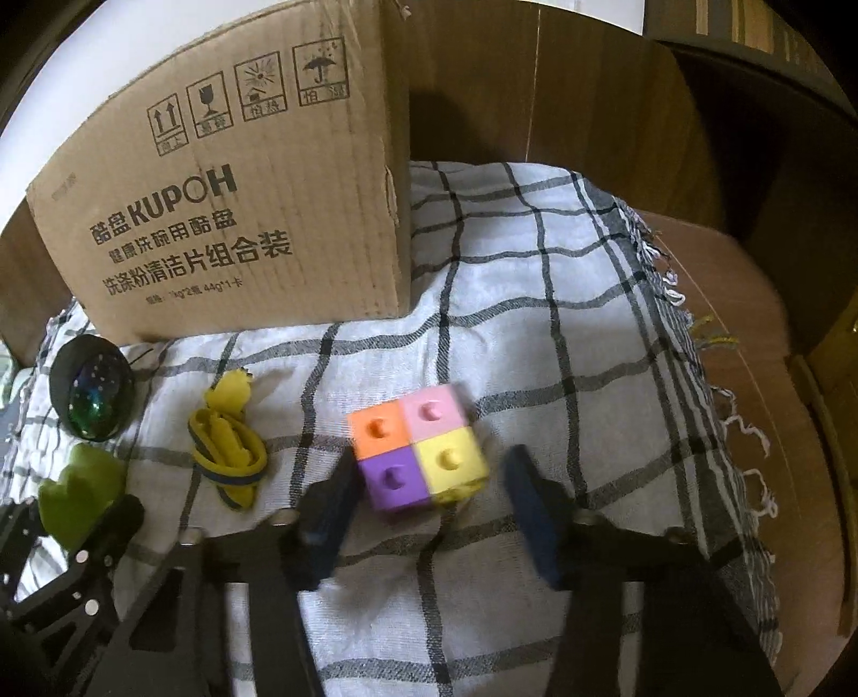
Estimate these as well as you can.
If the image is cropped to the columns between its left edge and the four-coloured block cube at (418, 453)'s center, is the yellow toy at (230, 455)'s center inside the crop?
yes
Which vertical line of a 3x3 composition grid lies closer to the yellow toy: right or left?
left
